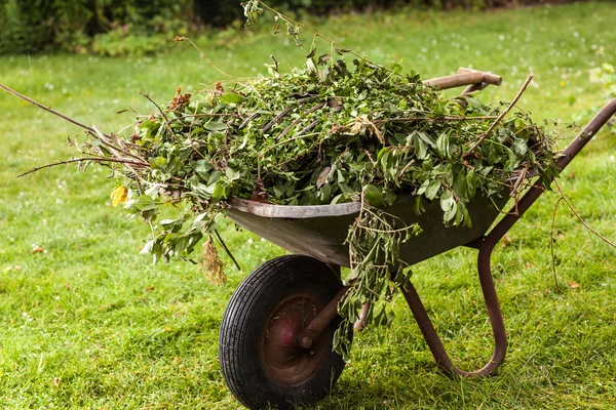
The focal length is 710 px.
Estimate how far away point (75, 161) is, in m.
2.114
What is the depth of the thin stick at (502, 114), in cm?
205.3
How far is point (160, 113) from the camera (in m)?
2.187
